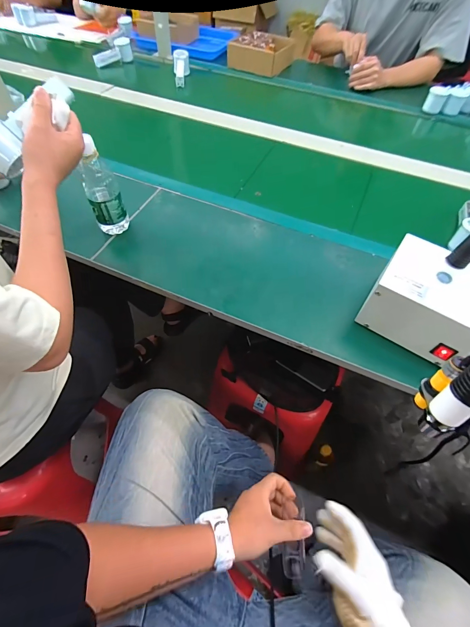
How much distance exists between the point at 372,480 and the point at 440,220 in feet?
2.629

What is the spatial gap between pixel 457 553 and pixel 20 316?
1120mm

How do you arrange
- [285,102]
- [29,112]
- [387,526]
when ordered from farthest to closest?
[285,102], [387,526], [29,112]

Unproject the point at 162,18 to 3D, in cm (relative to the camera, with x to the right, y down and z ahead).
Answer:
(-26.9, -109.4, 112.3)

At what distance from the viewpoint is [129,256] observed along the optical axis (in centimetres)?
60.7

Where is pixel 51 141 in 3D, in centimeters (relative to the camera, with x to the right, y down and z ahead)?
(-24.7, -23.1, 40.7)

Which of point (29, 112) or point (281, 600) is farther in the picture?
point (281, 600)

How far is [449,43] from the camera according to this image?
1078 mm

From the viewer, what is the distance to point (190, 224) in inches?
25.92

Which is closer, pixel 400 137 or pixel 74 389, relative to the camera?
pixel 74 389

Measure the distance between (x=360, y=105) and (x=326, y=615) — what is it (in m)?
1.379

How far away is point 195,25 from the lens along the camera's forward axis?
4.402 ft

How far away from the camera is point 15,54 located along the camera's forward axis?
165.6 cm

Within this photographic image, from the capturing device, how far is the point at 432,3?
1.069m

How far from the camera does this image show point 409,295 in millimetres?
417

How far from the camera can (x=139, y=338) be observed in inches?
48.87

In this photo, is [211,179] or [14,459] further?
[211,179]

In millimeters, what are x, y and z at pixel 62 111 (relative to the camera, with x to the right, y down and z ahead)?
(-238, -279, 418)

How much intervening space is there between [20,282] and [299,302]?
0.424 m

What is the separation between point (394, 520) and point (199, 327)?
942 millimetres

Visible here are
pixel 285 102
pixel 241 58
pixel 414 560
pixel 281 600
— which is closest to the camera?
pixel 281 600

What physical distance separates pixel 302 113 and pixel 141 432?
1.557 meters

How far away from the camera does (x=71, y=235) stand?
0.660 meters
